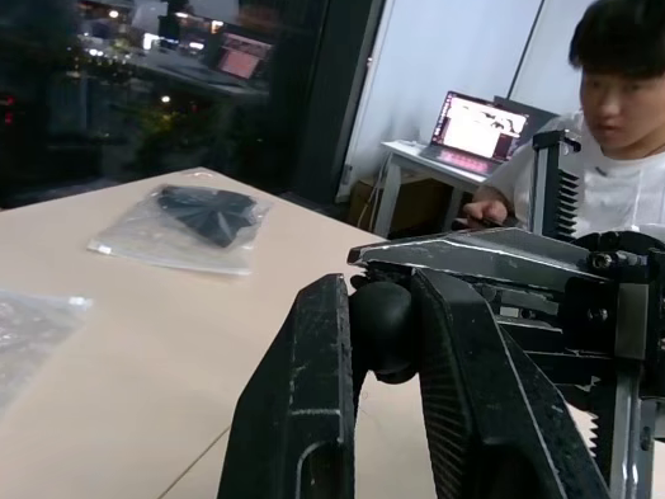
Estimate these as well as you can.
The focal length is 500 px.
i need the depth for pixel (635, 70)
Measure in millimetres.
About 739 mm.

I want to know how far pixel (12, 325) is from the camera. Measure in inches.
About 15.3 in.

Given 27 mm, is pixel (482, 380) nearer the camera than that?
Nope.

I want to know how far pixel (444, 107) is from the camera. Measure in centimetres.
About 167.2 cm.

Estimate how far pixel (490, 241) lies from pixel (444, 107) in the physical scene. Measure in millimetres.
About 1657 mm.

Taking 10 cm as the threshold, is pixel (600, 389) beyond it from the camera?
Yep.

